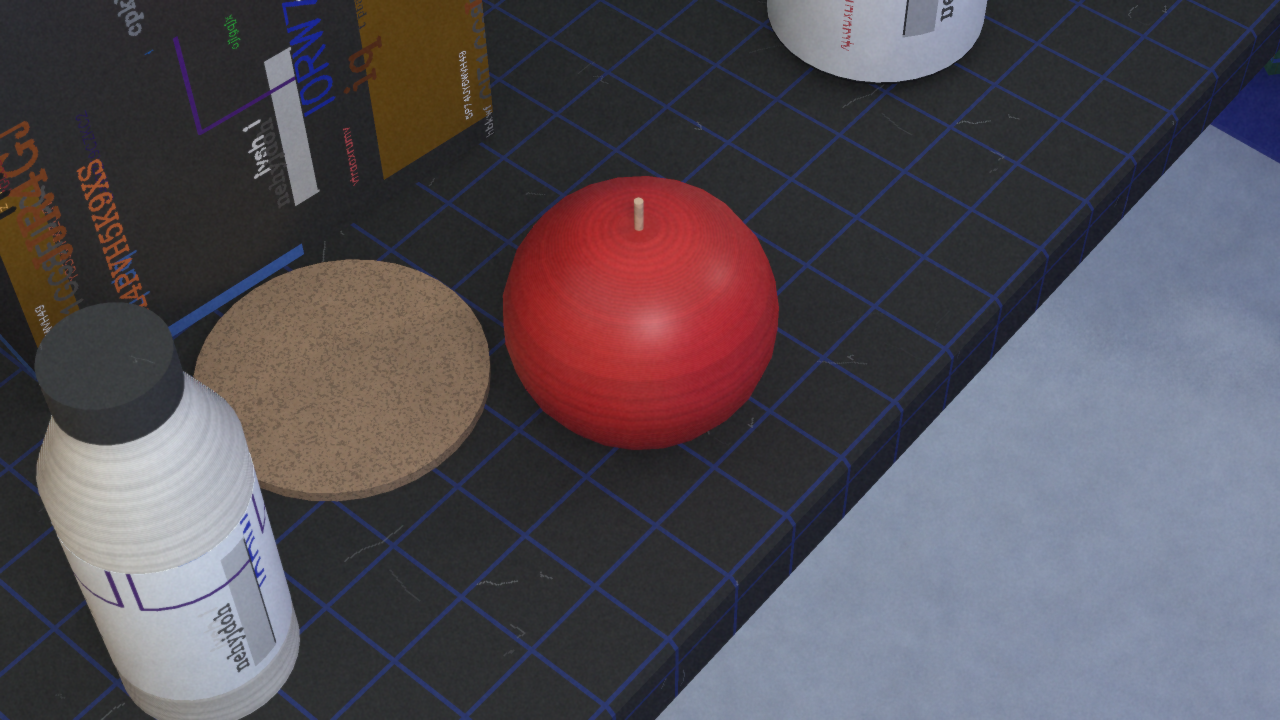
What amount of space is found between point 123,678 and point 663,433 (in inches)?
6.11

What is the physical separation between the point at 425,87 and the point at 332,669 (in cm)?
18.6

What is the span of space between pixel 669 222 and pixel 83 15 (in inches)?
6.27

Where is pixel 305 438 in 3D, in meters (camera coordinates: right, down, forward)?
(-0.096, 0.023, 0.568)

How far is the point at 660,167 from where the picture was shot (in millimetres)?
639

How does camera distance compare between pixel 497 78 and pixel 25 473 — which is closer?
pixel 25 473

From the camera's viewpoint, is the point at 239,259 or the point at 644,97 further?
the point at 644,97

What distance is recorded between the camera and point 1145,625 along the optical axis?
5.086 feet

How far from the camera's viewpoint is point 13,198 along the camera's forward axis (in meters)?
0.519

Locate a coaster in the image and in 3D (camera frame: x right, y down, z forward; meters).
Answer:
(349, 377), at (-0.085, 0.005, 0.582)

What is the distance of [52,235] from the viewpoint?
0.537 meters

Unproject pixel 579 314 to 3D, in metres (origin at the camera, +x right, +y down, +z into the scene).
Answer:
(-0.016, -0.012, 0.521)

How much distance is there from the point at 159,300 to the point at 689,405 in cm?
16.6

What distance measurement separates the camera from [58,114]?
0.512 m

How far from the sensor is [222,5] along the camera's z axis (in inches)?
20.85

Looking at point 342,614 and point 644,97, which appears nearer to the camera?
point 342,614

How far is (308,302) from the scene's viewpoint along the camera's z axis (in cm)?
60.0

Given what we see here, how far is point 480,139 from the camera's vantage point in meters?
0.644
